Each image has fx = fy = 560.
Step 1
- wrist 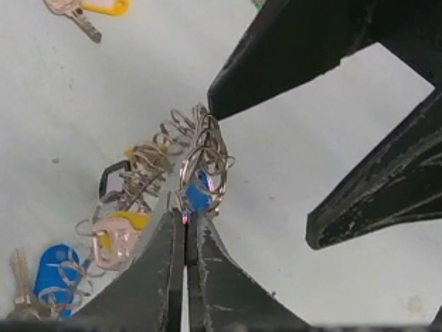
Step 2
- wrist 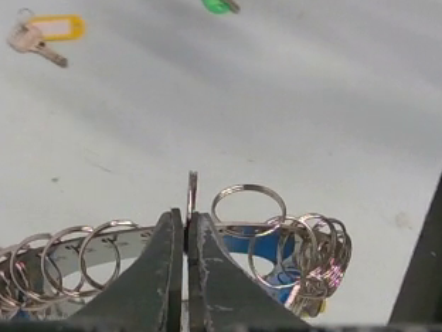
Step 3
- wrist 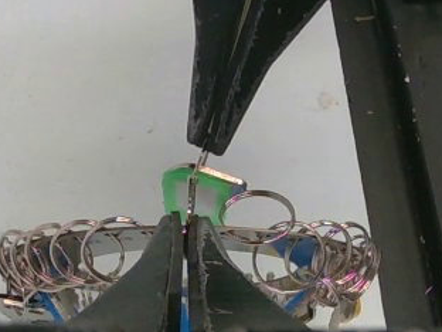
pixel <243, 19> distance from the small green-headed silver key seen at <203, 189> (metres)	0.064
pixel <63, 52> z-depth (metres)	0.391
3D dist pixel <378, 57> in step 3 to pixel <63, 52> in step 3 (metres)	0.232
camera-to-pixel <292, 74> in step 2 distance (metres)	0.474
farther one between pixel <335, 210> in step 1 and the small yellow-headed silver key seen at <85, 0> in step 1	small yellow-headed silver key seen at <85, 0> in step 1
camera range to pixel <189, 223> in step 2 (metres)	0.137
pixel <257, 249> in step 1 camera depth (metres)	0.362
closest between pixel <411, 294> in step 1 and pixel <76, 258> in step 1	pixel <76, 258> in step 1
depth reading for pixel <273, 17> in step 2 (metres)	0.503
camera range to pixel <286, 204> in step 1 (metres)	0.386
